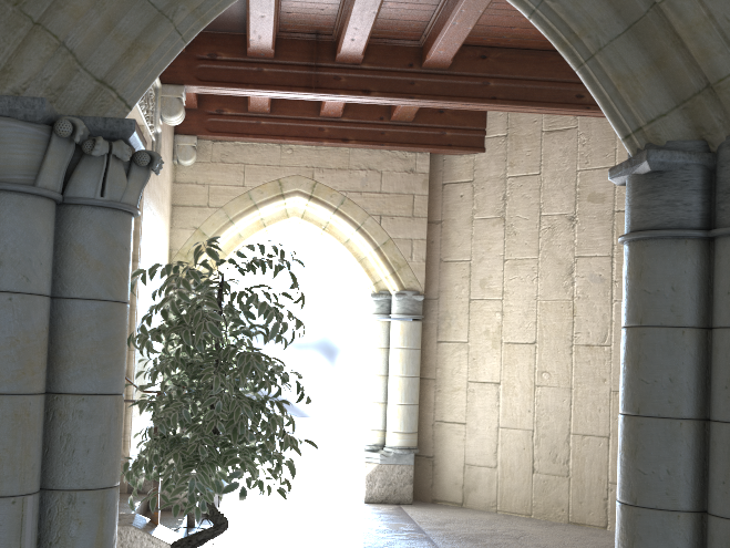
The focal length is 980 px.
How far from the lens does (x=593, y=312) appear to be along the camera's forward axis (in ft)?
24.6

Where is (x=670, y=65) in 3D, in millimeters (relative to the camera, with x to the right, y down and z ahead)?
(771, -525, 2543)

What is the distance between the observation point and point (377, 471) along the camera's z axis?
802cm

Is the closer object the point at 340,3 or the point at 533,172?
the point at 340,3

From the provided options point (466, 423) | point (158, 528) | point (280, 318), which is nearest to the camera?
point (280, 318)

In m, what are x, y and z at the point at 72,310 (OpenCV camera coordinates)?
(-0.71, 0.09, 2.35)

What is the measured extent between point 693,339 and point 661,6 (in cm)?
83

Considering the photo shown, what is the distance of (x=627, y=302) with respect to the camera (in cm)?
264

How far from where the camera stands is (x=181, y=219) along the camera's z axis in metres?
8.03

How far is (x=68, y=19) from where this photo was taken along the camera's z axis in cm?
228

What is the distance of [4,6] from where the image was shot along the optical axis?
2263mm

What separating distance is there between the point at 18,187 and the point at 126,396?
3856mm

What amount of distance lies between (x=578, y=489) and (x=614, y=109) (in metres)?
5.30

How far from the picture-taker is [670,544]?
248cm

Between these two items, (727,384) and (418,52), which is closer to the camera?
(727,384)

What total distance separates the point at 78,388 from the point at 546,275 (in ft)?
19.1

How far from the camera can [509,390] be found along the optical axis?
7878 millimetres

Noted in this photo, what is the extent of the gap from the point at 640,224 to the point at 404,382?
560 centimetres

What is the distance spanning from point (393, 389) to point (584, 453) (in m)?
1.63

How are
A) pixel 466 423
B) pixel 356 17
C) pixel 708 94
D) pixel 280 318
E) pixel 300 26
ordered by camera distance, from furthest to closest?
pixel 466 423
pixel 300 26
pixel 356 17
pixel 280 318
pixel 708 94

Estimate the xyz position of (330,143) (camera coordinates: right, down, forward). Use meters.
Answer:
(-0.28, -1.07, 8.09)

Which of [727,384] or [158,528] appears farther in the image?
[158,528]

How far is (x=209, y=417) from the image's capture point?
3.47 metres
